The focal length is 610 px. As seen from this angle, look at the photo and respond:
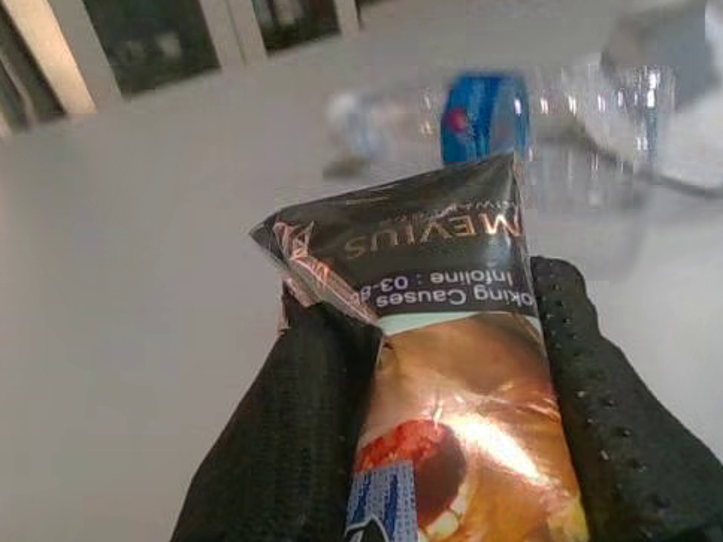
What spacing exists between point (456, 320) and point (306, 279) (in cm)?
2.6

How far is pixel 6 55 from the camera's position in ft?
4.086

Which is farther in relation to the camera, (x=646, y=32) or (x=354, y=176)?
(x=354, y=176)

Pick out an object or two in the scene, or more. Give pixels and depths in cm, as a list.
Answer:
- snack wrapper (454, 369): 7.3 cm

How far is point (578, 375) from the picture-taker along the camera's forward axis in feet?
0.233

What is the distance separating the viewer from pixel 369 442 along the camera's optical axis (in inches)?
2.76

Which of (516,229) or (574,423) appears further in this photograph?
(516,229)

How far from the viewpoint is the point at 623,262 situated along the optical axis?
207 millimetres

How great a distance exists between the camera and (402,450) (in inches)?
2.66

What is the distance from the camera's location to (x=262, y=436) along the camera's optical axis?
0.067 m

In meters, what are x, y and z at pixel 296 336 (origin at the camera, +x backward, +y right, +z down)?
(-0.084, -0.009, 0.009)

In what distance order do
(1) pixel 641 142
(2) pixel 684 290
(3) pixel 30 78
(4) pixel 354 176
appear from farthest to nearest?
(3) pixel 30 78
(4) pixel 354 176
(1) pixel 641 142
(2) pixel 684 290

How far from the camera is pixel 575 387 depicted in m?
0.070

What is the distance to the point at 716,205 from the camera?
0.223 m

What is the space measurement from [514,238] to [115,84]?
1234mm

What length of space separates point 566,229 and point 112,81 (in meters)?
1.129

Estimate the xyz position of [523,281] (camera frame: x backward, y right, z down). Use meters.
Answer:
(-0.083, 0.022, 0.001)

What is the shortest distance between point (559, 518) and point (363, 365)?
0.097ft
